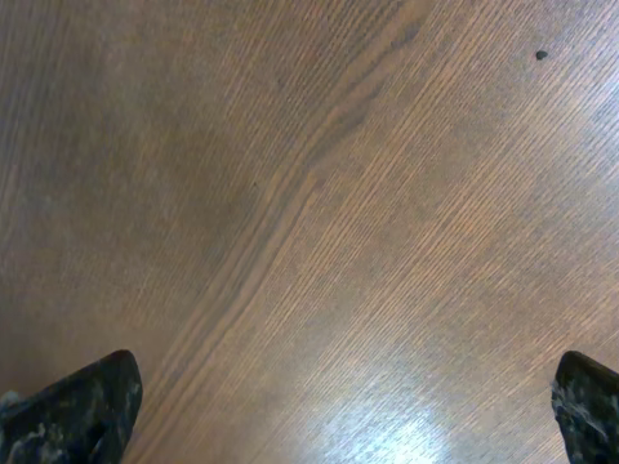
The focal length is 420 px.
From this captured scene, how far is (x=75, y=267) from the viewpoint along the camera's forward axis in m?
0.314

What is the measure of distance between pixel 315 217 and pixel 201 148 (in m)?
0.079

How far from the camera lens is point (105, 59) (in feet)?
0.824

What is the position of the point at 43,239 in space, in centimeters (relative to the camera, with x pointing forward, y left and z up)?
(31.2, 18.8, -0.5)

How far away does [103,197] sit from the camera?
0.940 feet

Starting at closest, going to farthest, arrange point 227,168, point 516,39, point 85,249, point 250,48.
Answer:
1. point 516,39
2. point 250,48
3. point 227,168
4. point 85,249

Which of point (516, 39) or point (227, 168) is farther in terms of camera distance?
point (227, 168)

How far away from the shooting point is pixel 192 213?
27.4 centimetres

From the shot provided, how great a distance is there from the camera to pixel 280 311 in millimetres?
286

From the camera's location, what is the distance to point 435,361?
0.272m

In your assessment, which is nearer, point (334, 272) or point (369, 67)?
point (369, 67)

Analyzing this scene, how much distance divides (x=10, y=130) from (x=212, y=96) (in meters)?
0.144

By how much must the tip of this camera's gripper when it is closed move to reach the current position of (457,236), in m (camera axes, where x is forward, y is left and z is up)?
(0.143, -0.078, 0.032)

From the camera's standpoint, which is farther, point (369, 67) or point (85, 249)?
point (85, 249)

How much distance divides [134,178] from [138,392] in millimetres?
202

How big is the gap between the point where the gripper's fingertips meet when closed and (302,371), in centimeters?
21.7

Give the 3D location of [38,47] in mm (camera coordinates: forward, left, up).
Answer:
(259, 159, 109)

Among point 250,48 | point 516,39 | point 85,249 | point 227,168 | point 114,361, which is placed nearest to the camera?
point 114,361

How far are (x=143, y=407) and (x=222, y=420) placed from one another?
0.224 feet

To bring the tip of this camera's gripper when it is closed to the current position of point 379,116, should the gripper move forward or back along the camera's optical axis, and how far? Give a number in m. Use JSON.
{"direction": "forward", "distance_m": 0.129}

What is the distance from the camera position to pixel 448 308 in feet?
0.840

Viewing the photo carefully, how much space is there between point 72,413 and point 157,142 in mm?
211

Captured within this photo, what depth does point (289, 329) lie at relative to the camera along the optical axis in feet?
0.952

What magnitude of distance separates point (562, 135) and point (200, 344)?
27.1 cm

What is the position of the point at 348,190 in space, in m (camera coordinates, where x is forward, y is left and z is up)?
(0.244, -0.023, 0.024)

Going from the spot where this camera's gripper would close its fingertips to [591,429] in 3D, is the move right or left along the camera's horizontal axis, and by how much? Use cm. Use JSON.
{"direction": "right", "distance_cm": 4.8}

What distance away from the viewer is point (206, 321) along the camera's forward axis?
0.999 ft
